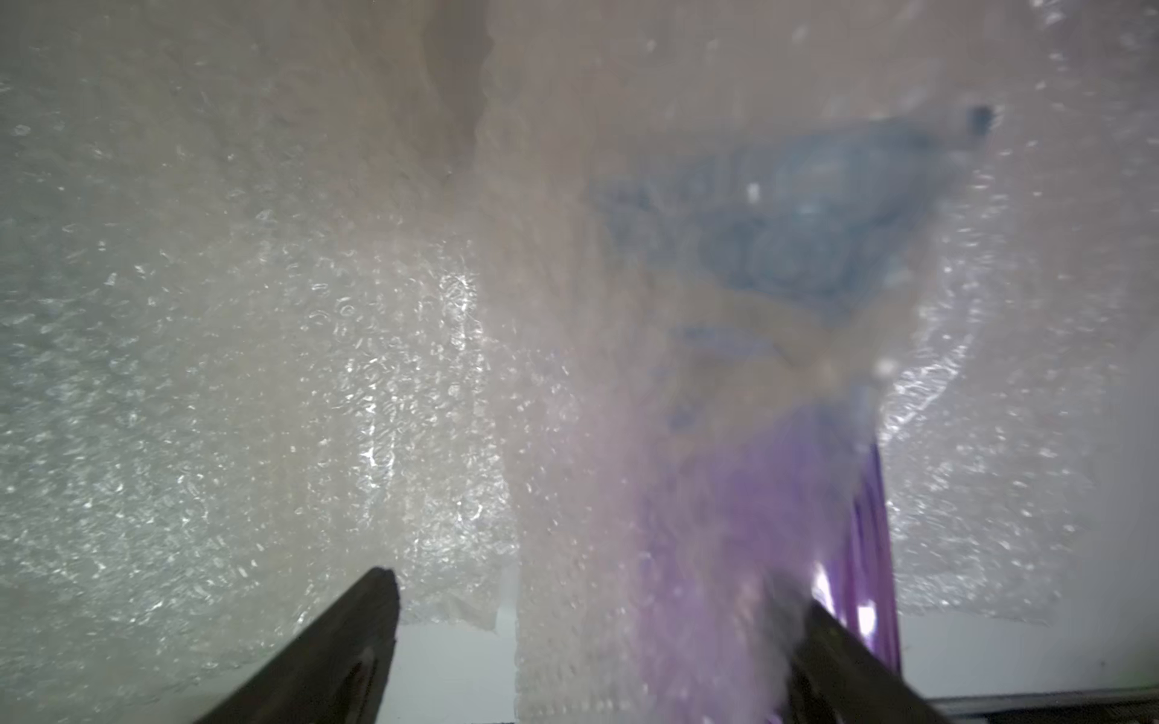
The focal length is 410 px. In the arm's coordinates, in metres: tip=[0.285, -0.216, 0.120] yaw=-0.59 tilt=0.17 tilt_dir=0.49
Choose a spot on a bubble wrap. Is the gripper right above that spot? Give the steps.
Bubble wrap: pixel (247, 438)
Where the gripper would land: (559, 398)
Error right in the image: about -0.146 m
Error up in the image: about -0.015 m
Image right, in the arm's axes = (cos(yaw), sin(yaw)) = (cos(-0.59), sin(-0.59)) = (0.831, -0.556)
Image up, in the arm's axes = (-sin(yaw), cos(yaw)) = (0.556, 0.831)
Move = error right * image right + error up * image up = -0.146 * (0.831, -0.556) + (-0.015) * (0.556, 0.831) = (-0.130, 0.069) m
New position = tip + move = (0.285, -0.216) + (-0.130, 0.069) = (0.155, -0.147) m
Length of the move = sqrt((-0.130)^2 + 0.069^2) = 0.147 m
Lined up (within 0.02 m)? 0.147 >= 0.02, so no
